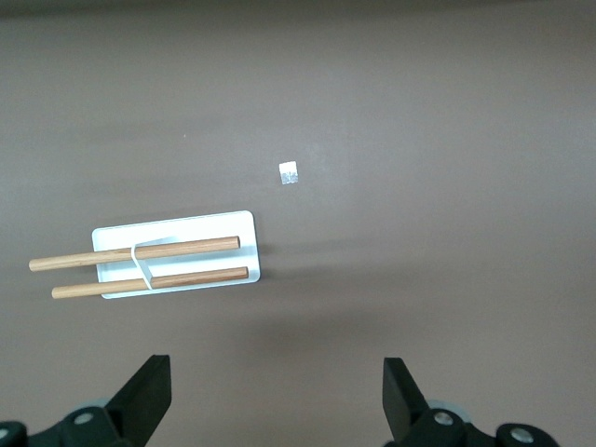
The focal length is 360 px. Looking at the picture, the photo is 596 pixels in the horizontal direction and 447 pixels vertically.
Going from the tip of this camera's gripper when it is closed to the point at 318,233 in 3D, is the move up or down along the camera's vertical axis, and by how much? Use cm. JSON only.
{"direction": "up", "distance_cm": 5.4}

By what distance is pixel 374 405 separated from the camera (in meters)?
0.546

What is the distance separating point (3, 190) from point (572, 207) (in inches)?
33.44

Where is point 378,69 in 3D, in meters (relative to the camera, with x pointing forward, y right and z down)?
(0.523, 0.113, -0.230)

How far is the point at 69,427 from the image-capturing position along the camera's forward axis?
100 millimetres

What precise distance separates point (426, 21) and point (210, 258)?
467 millimetres

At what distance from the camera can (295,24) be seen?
1.710ft

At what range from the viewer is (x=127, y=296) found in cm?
54.5

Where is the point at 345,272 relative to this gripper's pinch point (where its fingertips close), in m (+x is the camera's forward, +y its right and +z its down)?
(0.373, 0.076, 0.004)

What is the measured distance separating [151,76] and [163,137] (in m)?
0.090

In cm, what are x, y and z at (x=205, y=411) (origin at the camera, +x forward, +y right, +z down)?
(55.1, -14.7, 28.2)

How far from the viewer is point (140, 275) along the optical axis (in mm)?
527

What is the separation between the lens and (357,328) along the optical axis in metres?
0.541

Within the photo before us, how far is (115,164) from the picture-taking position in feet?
1.756

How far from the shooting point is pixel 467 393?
542mm

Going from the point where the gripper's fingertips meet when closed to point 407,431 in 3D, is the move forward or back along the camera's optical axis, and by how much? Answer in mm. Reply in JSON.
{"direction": "back", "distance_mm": 54}

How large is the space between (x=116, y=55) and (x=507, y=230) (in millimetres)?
632

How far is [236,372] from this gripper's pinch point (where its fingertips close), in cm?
42.4

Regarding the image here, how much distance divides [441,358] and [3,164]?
722mm

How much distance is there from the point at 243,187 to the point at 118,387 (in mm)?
364

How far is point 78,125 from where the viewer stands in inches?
21.01

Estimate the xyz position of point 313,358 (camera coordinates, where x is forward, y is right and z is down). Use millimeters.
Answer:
(544, 19, 197)
